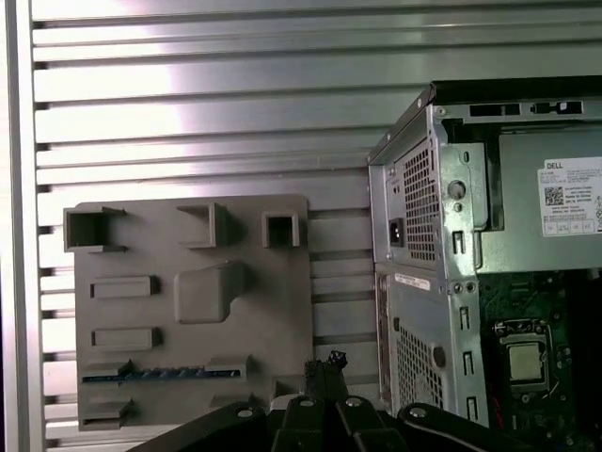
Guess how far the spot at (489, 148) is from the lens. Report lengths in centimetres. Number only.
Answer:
19.1
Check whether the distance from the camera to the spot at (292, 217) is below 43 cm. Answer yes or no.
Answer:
yes
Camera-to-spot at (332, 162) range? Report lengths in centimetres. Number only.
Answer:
35.8
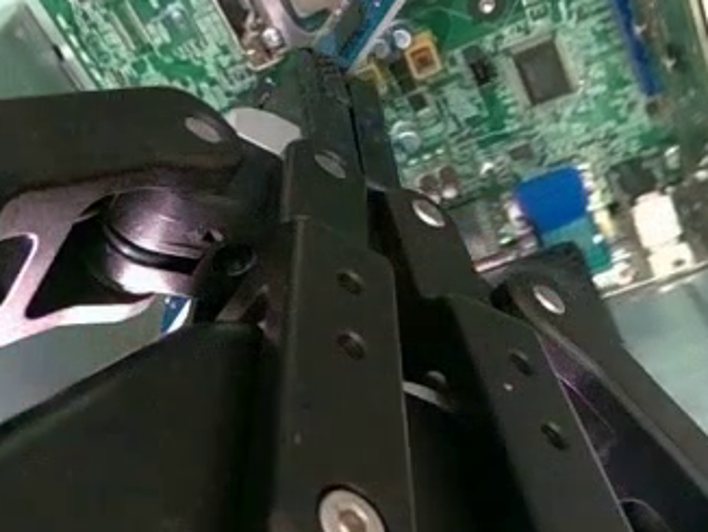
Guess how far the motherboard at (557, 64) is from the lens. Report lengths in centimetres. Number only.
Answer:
27.5
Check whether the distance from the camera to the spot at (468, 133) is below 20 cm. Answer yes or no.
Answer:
no
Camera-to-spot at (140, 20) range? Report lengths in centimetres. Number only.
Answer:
25.9
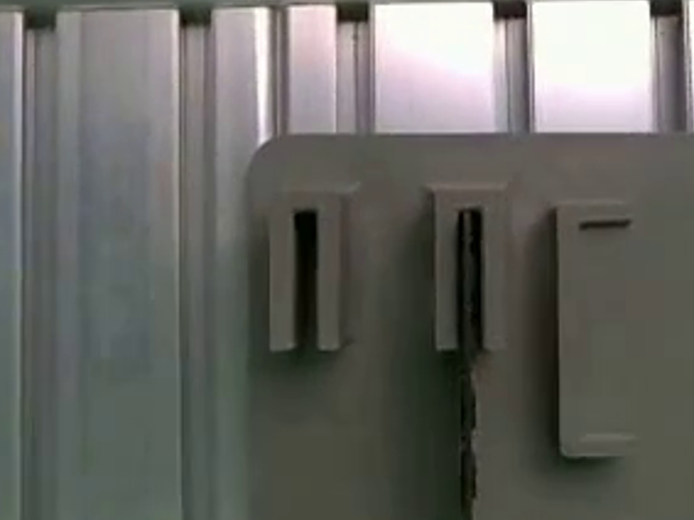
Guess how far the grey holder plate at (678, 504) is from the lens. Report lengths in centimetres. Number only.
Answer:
23.2
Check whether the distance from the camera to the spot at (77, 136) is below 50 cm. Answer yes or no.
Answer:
yes
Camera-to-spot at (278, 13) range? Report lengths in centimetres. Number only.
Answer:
24.2
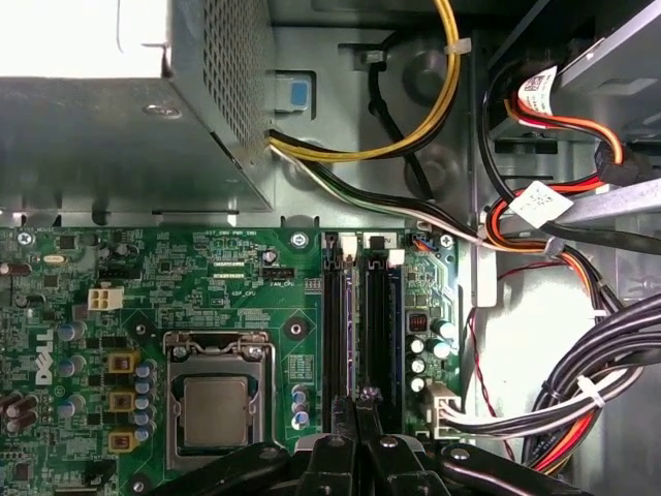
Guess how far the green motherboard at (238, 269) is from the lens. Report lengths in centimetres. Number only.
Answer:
20.0
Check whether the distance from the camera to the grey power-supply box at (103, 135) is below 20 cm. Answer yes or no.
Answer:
yes
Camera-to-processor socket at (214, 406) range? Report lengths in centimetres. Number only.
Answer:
19.1
